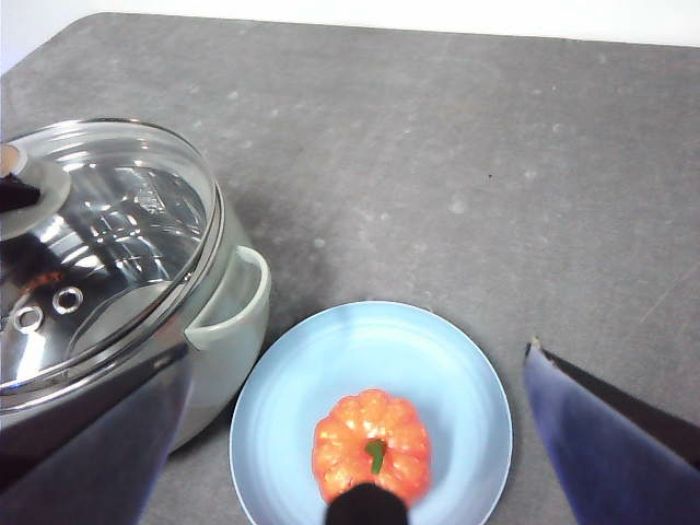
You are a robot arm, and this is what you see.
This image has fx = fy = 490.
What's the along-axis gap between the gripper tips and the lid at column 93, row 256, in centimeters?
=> About 28.5 centimeters.
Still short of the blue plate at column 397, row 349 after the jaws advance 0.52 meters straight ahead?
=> No.
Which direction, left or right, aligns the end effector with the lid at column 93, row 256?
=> Hmm, left.
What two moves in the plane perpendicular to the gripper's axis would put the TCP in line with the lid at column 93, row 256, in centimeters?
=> The sideways and vertical offset from the gripper's axis to the lid at column 93, row 256 is 22.8 centimeters to the left and 7.9 centimeters down.
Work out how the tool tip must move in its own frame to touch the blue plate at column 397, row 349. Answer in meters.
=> Go 0.032 meters to the right, 0.141 meters down and 0.234 meters forward.
